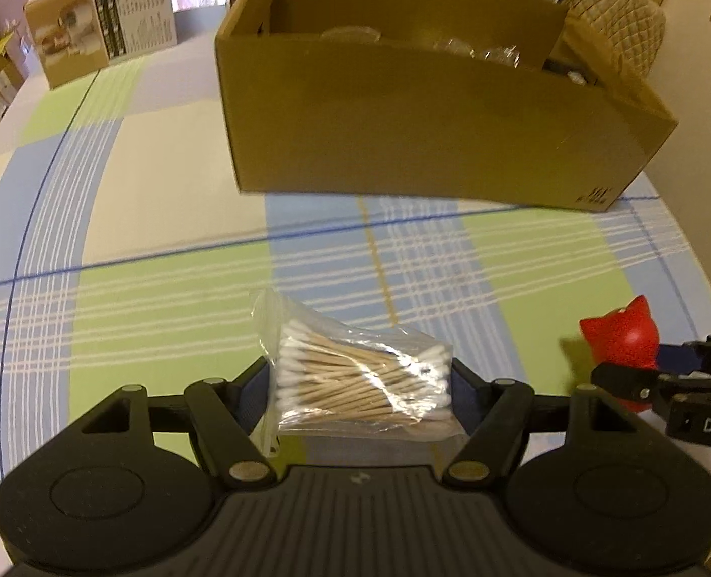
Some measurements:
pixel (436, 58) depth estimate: 164mm
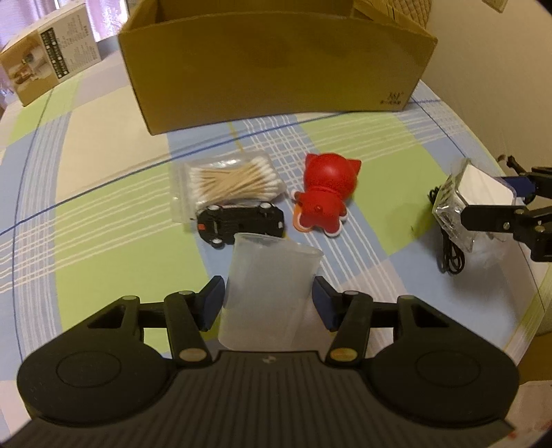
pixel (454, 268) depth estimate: 196mm
